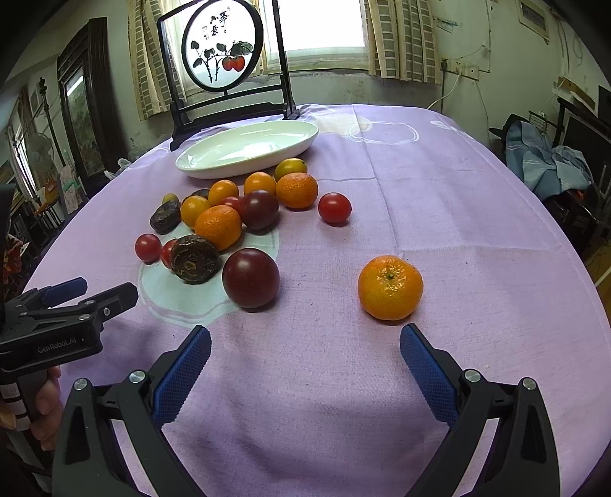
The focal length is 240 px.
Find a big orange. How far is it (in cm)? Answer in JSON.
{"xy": [391, 287], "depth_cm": 13.1}
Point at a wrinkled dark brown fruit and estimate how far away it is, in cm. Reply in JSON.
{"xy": [194, 257], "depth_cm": 17.2}
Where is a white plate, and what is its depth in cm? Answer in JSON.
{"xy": [253, 147], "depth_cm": 39.9}
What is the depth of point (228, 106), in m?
1.040
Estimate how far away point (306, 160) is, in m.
0.337
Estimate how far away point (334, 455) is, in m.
0.090
